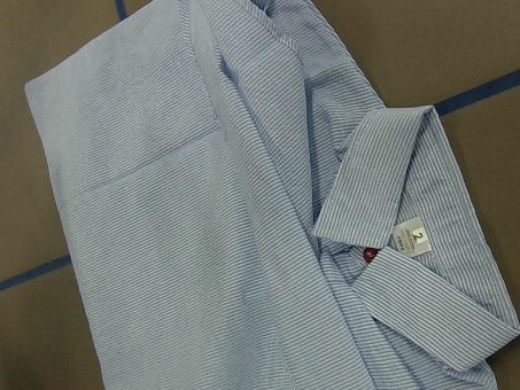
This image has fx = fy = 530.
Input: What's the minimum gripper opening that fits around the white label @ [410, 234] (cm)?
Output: 2.4 cm
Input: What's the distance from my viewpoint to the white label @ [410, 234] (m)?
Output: 0.377 m
